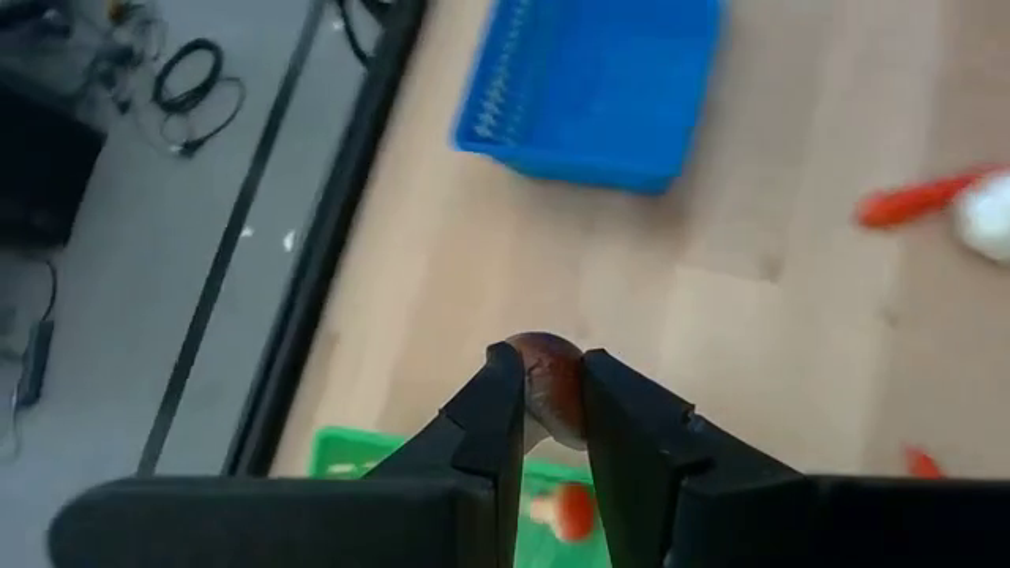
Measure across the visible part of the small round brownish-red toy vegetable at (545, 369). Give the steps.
Actual size ~ 2.2 cm
Edge pixels: (543, 332), (549, 438)
Size in pixels = sqrt((549 - 543)**2 + (438 - 332)**2) = 106 px
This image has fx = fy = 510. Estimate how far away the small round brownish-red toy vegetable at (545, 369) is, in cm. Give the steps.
Depth = focal length * actual size / size in pixels = 510 * 2.2 / 106 = 10.6 cm
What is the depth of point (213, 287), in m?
1.51
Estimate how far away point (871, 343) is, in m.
0.23
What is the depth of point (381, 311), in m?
0.32
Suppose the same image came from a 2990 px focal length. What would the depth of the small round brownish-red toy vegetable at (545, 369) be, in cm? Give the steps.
Depth = focal length * actual size / size in pixels = 2990 * 2.2 / 106 = 62.1 cm
